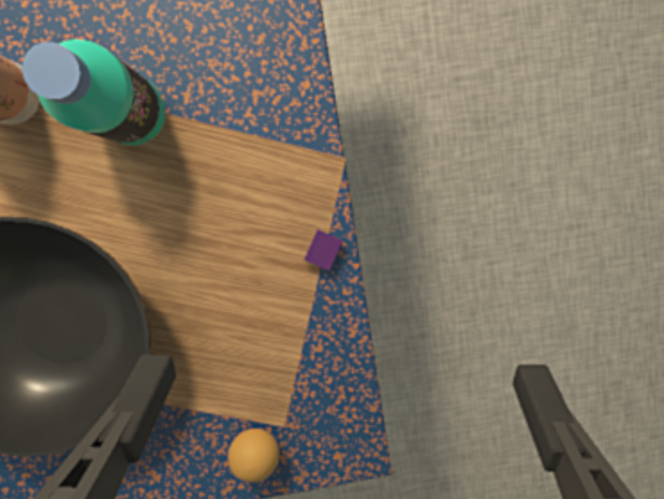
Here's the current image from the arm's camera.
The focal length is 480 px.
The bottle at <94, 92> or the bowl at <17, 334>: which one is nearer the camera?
bottle
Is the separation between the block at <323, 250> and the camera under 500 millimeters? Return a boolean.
True
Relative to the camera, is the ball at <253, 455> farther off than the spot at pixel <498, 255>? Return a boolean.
False
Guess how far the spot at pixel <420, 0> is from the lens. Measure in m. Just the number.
0.98
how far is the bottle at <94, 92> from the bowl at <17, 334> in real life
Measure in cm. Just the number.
22
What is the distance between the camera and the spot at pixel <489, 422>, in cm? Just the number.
108
